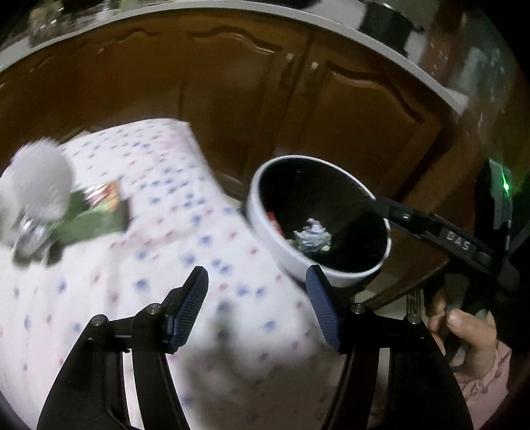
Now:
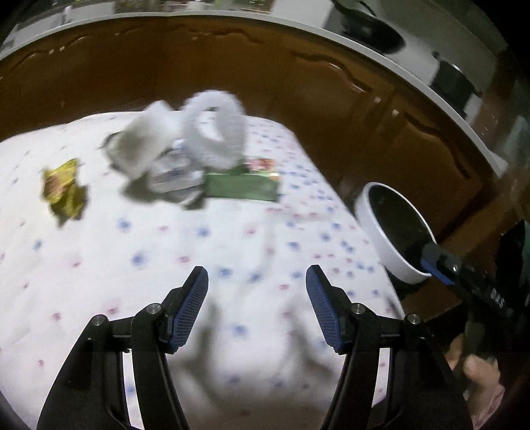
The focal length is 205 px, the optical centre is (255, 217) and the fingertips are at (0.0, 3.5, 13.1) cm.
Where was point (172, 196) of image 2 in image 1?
[38, 255]
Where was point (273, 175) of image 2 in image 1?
[112, 202]
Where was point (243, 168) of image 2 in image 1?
[84, 205]
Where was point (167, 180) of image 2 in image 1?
[24, 245]
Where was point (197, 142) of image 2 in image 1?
[29, 200]
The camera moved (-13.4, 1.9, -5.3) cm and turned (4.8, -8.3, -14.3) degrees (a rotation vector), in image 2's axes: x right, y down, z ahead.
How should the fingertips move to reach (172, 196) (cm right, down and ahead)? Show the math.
In image 1: (38, 255)
Lens distortion: too large to triangulate
Depth by eye ~ 20.3 cm
Right of the camera ~ -8.7 cm
Down from the camera ~ -2.2 cm
From the fingertips = (right, down, depth) - fingertips = (-8.7, -2.2, 20.3) - (0.0, 3.5, 13.1) = (-8.7, -5.7, 7.2) cm
Between the fingers? no
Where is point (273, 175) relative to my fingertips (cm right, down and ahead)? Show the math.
In image 1: (112, 202)
Lens distortion: too large to triangulate
Depth by eye ~ 24.0 cm
Right of the camera = (x - centre x) * depth / focal length = (273 - 255) * 24.0 / 205 = 2.1 cm
Down from the camera = (y - centre y) * depth / focal length = (175 - 217) * 24.0 / 205 = -4.9 cm
From the fingertips = (right, down, depth) - fingertips = (2.1, -4.9, 24.0) - (0.0, 3.5, 13.1) = (2.1, -8.4, 10.9) cm
Between the fingers? no
